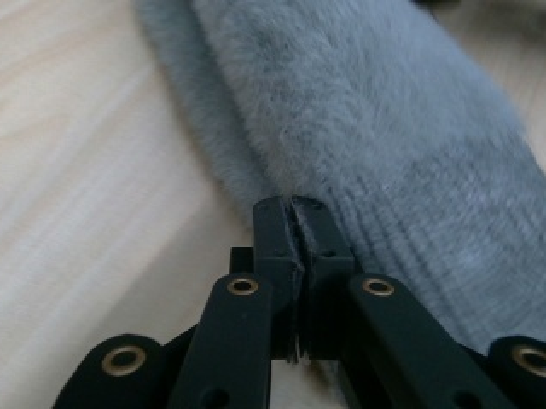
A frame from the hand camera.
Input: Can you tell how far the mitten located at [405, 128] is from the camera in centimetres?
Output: 14.1 centimetres
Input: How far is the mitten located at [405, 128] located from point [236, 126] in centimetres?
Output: 6.6 centimetres
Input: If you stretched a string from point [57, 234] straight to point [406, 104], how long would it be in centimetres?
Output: 13.8 centimetres
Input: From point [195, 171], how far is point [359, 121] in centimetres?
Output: 6.7 centimetres
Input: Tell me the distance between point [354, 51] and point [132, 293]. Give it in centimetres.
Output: 12.2 centimetres
